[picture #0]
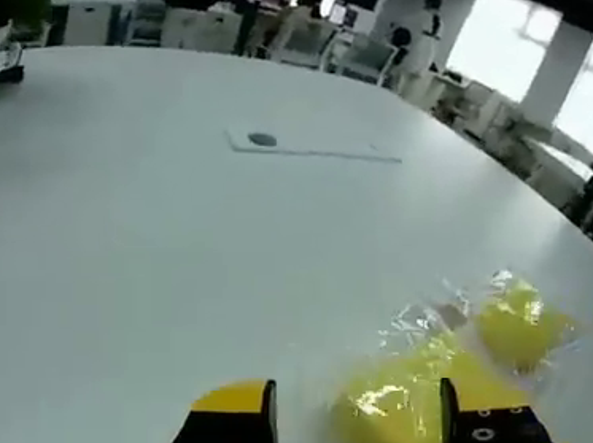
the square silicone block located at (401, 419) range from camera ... 0.138 meters
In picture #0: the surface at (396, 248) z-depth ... 0.330 meters
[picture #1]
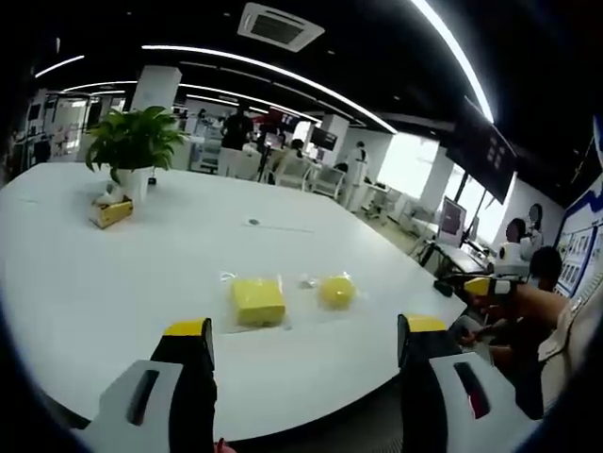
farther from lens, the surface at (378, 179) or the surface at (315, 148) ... the surface at (378, 179)
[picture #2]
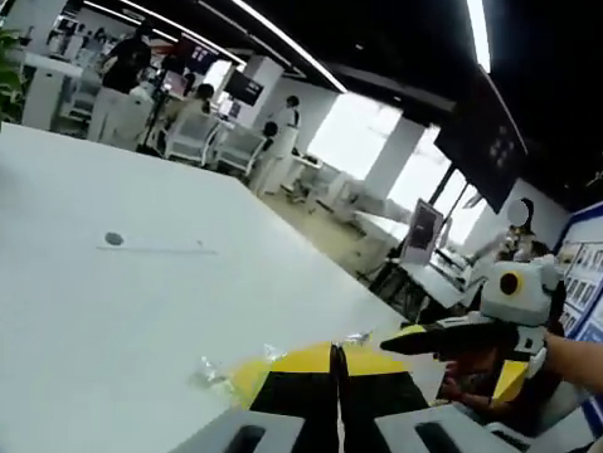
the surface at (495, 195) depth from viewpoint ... 0.916 meters
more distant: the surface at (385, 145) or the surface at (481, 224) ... the surface at (385, 145)
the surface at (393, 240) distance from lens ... 2.076 meters
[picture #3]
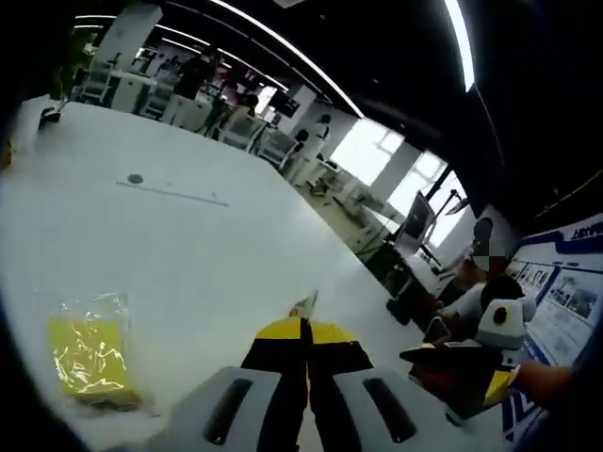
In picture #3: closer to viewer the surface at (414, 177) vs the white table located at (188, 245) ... the white table located at (188, 245)
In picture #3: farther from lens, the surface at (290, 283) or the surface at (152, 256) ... the surface at (290, 283)
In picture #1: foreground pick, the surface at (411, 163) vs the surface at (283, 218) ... the surface at (283, 218)
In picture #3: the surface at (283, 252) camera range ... 0.462 meters
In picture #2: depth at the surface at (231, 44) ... 5.556 meters
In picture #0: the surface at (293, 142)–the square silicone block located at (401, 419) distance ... 0.403 meters
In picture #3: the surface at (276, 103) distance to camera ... 3.035 meters
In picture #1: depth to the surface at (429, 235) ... 1.946 meters
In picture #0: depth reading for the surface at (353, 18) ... 3.303 meters
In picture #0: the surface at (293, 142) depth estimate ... 0.477 meters
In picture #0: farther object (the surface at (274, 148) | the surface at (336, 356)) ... the surface at (274, 148)
